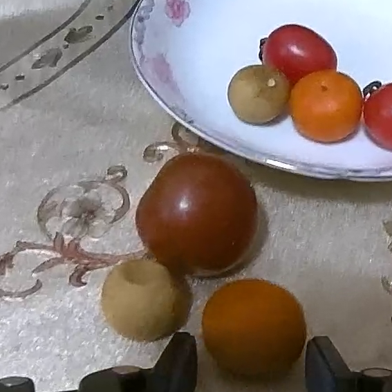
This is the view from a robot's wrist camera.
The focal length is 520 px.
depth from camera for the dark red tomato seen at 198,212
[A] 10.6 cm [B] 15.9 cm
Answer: B
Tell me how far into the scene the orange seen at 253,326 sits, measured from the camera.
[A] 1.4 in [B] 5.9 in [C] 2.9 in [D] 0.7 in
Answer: B
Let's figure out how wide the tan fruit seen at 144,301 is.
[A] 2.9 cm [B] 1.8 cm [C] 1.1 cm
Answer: A
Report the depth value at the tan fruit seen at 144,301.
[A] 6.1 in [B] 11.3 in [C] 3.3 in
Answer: A
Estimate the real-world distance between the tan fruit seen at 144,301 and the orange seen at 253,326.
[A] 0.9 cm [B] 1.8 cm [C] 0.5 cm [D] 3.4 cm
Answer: D
